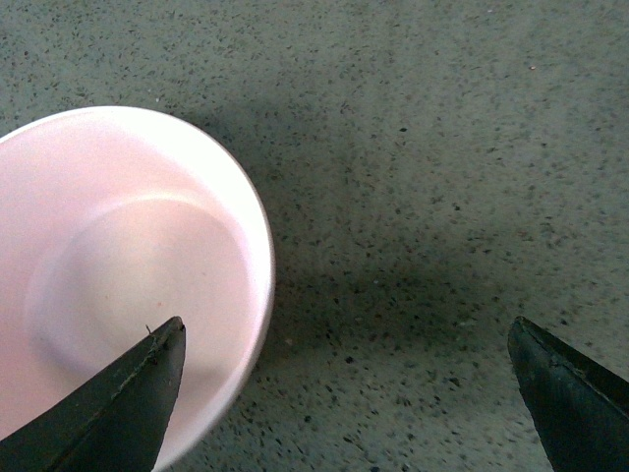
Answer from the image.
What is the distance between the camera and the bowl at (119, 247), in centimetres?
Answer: 16.2
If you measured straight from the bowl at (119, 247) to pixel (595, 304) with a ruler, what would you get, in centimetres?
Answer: 18.9
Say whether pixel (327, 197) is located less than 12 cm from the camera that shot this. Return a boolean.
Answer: False
